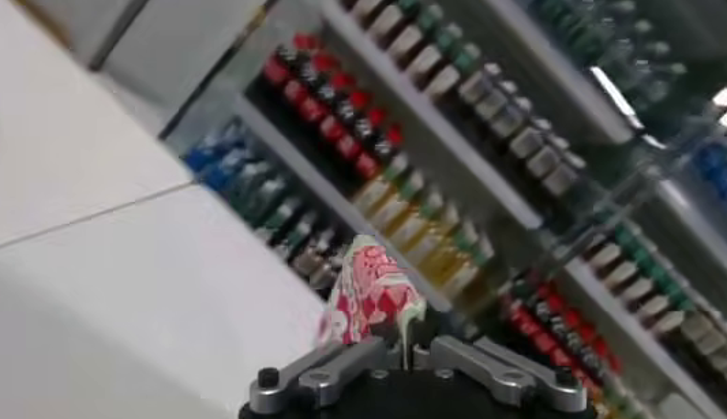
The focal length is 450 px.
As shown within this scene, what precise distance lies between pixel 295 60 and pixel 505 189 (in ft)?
2.234

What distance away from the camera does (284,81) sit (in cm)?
126.9

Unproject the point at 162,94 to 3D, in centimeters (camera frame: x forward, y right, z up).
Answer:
(199.9, -87.7, 50.0)

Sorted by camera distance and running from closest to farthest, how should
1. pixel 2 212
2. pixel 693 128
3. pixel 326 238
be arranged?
pixel 2 212, pixel 693 128, pixel 326 238

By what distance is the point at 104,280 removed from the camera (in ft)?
1.177

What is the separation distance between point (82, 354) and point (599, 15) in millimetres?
1419

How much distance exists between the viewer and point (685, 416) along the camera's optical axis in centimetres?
161.8

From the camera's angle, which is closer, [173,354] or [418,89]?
[173,354]

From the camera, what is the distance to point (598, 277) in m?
1.331

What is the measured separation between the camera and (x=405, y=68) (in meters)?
1.267

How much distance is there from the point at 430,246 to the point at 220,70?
2.456 feet

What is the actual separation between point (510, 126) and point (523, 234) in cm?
31.9

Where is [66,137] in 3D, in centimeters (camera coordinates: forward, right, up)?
(44.6, -29.1, 7.0)

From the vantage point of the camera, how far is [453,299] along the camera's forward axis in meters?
1.334

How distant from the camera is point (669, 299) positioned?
51.86 inches

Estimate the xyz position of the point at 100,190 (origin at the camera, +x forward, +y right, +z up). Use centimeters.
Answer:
(42.8, -24.7, 1.8)

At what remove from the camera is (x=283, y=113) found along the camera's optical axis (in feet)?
4.240

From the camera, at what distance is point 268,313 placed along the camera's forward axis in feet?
1.583

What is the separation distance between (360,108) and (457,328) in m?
0.676

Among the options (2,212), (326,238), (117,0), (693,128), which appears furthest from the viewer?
(117,0)

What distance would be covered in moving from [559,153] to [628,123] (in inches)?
8.58

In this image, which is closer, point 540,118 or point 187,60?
point 540,118

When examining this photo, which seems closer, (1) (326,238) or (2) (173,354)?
(2) (173,354)
